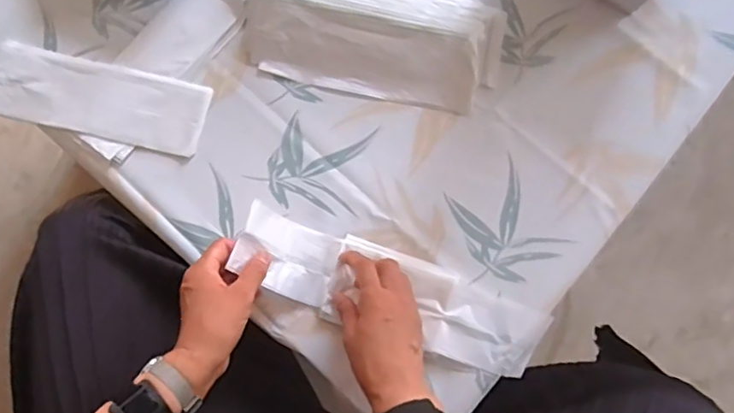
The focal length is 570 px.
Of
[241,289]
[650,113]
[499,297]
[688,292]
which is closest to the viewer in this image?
[241,289]

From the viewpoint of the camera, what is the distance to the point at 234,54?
0.674 meters

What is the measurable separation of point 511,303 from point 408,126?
0.227 m

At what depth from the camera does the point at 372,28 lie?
641mm

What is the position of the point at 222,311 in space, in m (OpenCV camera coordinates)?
(-0.131, 0.095, 0.516)

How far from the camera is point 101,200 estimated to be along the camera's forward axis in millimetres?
669

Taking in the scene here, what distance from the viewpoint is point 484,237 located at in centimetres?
64.1

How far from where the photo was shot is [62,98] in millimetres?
646

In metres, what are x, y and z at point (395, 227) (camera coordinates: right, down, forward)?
(0.031, 0.024, 0.642)

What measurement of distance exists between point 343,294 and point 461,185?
0.180 metres

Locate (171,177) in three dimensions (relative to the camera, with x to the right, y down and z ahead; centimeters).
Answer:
(-22.2, -3.3, 64.0)

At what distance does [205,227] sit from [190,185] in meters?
0.053

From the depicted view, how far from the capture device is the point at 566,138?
676mm

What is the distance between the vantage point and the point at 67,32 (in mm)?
675

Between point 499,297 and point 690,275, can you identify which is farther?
point 690,275

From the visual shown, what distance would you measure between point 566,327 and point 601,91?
0.563 meters

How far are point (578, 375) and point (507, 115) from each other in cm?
29.7

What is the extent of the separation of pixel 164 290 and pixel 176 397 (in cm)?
14.6

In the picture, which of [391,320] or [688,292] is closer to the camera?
[391,320]

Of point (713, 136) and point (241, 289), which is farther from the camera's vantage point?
point (713, 136)

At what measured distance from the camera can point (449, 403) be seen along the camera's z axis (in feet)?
1.983

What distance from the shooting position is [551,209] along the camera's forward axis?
654 mm

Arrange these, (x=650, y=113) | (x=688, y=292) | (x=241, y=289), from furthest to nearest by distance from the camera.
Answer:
1. (x=688, y=292)
2. (x=650, y=113)
3. (x=241, y=289)
